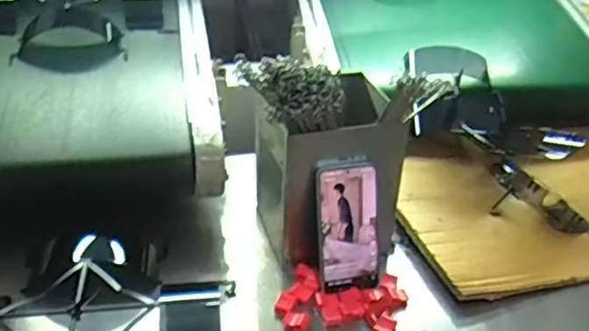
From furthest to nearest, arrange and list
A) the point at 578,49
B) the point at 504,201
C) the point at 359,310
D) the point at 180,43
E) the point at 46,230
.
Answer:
1. the point at 578,49
2. the point at 180,43
3. the point at 504,201
4. the point at 46,230
5. the point at 359,310

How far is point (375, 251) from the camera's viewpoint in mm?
745

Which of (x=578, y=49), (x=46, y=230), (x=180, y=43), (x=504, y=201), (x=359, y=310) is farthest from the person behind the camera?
(x=578, y=49)

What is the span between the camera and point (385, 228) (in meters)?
0.851

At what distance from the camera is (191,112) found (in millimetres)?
864

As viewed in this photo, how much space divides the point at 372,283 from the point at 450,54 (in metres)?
0.439

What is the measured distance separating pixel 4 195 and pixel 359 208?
0.448 metres

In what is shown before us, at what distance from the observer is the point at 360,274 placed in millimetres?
747

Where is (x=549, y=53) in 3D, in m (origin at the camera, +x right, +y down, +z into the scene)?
(0.494, -0.217, 1.182)

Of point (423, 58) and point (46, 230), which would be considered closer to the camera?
point (46, 230)

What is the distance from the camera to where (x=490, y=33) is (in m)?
1.165

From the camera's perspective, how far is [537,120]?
42.12 inches

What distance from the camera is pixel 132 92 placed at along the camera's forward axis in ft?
2.928

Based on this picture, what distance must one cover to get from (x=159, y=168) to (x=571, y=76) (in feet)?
2.775

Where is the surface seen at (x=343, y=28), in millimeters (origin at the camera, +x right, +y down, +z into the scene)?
(102, -288, 1281)

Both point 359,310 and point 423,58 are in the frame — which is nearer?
point 359,310

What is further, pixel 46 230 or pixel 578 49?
pixel 578 49

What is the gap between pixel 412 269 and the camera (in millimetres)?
801

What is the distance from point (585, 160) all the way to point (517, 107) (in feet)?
0.457

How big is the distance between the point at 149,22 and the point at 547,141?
674mm

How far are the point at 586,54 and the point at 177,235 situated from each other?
0.834 meters

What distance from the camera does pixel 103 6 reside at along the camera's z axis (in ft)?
3.284

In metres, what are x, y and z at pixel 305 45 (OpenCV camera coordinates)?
(0.019, -0.211, 1.073)
